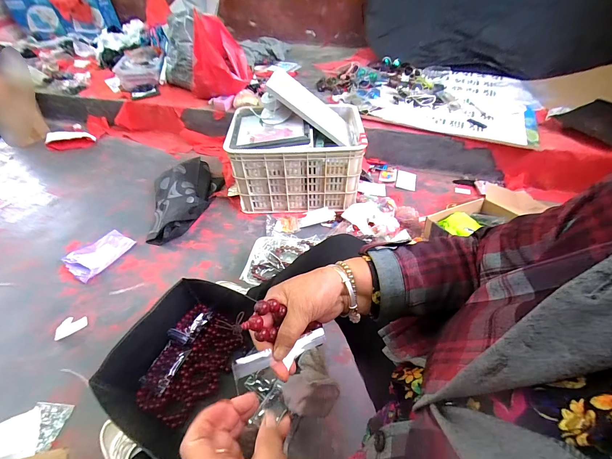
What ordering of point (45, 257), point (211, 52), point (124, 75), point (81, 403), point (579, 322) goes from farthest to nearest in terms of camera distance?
point (124, 75) > point (211, 52) > point (45, 257) > point (81, 403) > point (579, 322)

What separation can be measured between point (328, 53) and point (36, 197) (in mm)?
2058

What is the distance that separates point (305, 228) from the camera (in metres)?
1.100

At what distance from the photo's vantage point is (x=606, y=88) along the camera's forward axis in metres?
1.368

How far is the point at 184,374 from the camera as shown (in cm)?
71.2

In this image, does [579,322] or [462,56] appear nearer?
[579,322]

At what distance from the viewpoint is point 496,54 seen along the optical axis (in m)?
1.611

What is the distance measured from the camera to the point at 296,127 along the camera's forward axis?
1.013 metres

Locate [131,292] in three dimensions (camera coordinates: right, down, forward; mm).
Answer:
(-573, 206, 911)

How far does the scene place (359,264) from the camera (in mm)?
324

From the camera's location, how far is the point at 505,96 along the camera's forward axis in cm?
140.6

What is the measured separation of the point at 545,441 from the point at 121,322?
3.262 ft

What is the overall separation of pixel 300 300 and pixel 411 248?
0.531 ft

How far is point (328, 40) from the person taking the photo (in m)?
2.141

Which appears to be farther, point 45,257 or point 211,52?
point 211,52

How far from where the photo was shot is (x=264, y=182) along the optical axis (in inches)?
42.15

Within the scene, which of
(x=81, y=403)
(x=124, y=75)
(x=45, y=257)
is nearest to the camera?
(x=81, y=403)

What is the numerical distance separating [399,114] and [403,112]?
0.031 metres

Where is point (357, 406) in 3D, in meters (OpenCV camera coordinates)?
(0.131, 0.449, 0.702)

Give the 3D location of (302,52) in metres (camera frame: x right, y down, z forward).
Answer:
(-0.027, -1.388, 2.170)

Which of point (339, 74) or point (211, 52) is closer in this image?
point (211, 52)

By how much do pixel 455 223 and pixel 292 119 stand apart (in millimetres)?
685

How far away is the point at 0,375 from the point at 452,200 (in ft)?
5.385
